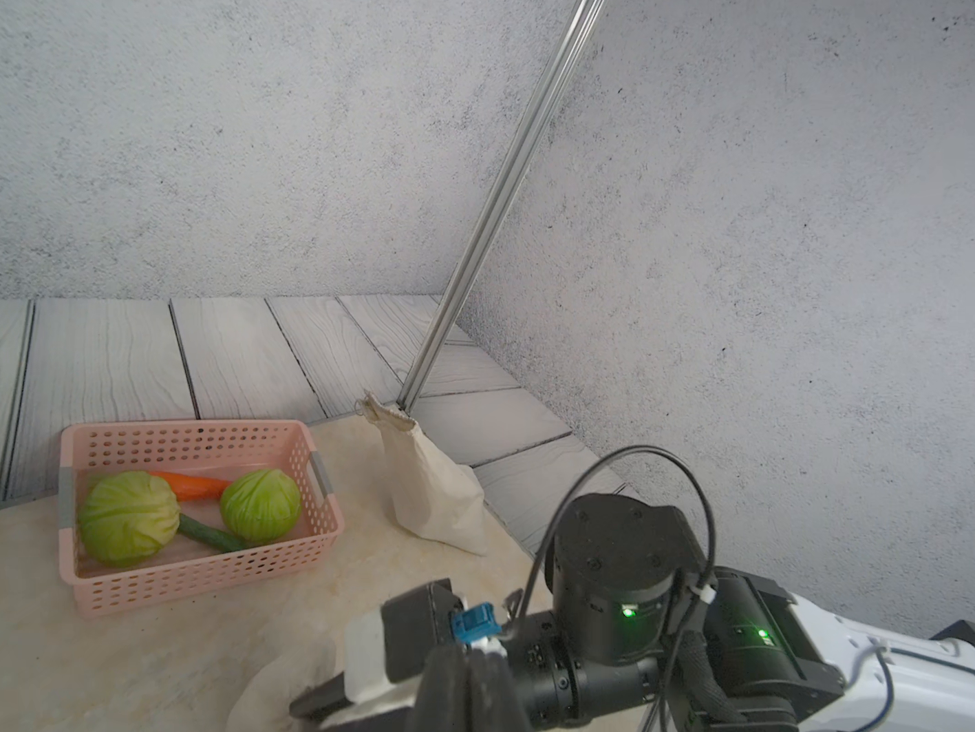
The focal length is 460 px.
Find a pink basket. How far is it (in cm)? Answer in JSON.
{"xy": [199, 448], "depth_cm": 64.6}
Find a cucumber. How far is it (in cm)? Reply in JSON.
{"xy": [195, 525], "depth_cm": 57.9}
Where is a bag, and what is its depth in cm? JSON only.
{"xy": [433, 485], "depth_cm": 66.6}
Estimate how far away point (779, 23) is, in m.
0.594
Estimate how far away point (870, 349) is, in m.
0.580
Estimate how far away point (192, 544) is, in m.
0.575
